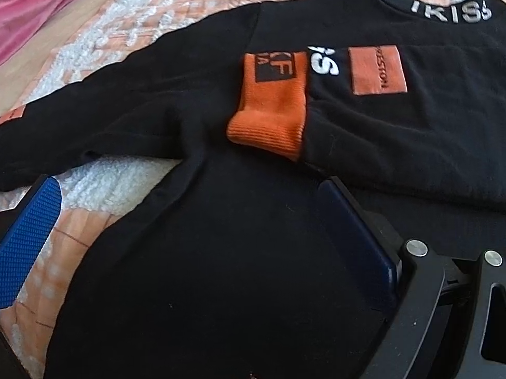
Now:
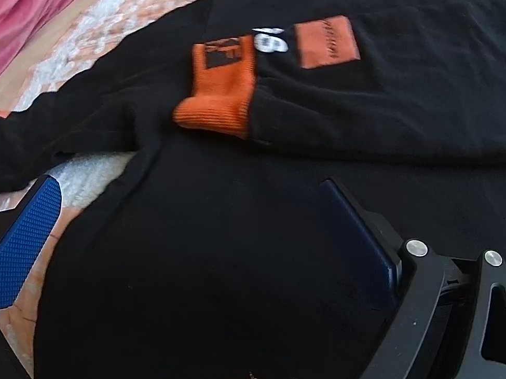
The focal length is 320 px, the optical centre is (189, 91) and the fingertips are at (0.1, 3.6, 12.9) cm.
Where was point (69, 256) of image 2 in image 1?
[99, 266]
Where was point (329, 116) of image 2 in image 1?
[380, 148]
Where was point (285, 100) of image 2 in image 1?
[339, 126]
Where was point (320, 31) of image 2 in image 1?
[372, 58]
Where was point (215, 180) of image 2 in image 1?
[264, 201]
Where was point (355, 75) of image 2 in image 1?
[404, 108]
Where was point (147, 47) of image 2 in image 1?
[189, 48]
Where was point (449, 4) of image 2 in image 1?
[490, 48]
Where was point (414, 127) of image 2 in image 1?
[456, 169]
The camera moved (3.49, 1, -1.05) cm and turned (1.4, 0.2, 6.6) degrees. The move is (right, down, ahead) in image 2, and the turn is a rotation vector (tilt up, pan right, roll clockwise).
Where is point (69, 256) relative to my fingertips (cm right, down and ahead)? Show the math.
Same point in image 1: (99, 266)
Lens distortion: too large to triangulate
Depth ~ 17.1 cm
Right of the camera ~ -7.5 cm
Down from the camera ~ 10.4 cm
Offset = (right, down, depth) - fingertips = (-7.5, 10.4, 17.1) - (0.1, 3.6, 12.9) = (-7.6, 6.8, 4.2) cm
Would the fingertips close on that exact spot? no
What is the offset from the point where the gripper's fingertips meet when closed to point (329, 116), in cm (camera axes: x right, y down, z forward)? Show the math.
Same point in image 1: (380, 148)
Lens distortion: too large to triangulate
Depth ~ 16.9 cm
Right of the camera ~ 8.0 cm
Down from the camera ~ 1.4 cm
Offset = (right, down, depth) - fingertips = (8.0, 1.4, 16.9) - (0.1, 3.6, 12.9) = (7.9, -2.2, 4.0) cm
Would the fingertips close on that exact spot? no
